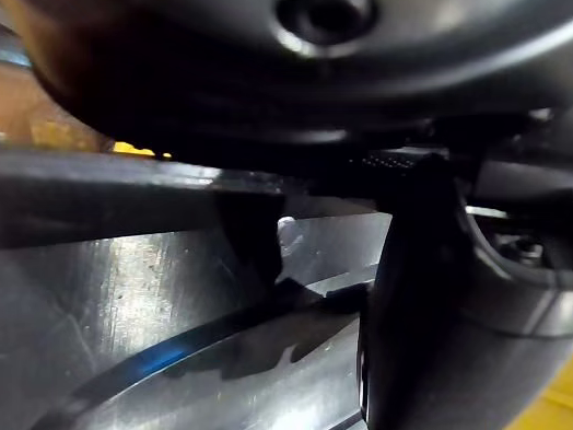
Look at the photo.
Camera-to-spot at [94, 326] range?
6.9 cm.
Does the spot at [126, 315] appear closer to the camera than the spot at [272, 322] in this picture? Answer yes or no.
Yes.
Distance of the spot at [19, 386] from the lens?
6.6 cm.
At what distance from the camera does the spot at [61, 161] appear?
5.6 cm.
